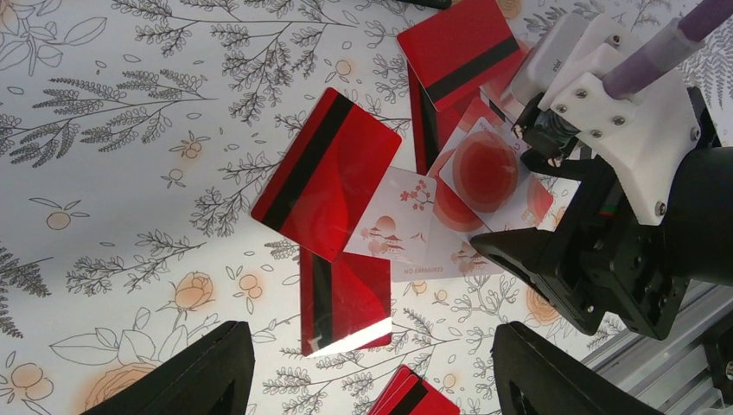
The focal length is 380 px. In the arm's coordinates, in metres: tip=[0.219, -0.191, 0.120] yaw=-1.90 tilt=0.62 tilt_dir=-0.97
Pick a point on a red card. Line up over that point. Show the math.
Red card: pixel (311, 203)
Spot straight below the gripper: (292, 280)
Error right in the image ~ 0.010 m
Error up in the image ~ 0.042 m
Image right, in the arm's axes = (cos(yaw), sin(yaw)) = (cos(-1.90), sin(-1.90)) = (-0.323, -0.946)
Image up, in the arm's axes = (-sin(yaw), cos(yaw)) = (0.946, -0.323)
Move = error right * image right + error up * image up = 0.010 * (-0.323, -0.946) + 0.042 * (0.946, -0.323) = (0.037, -0.023) m
New position = tip + move = (0.219, -0.191) + (0.037, -0.023) = (0.256, -0.214) m
Distance to move = sqrt(0.037**2 + (-0.023)**2) = 0.044 m
Already lined up (within 0.02 m)? 0.044 >= 0.02, so no
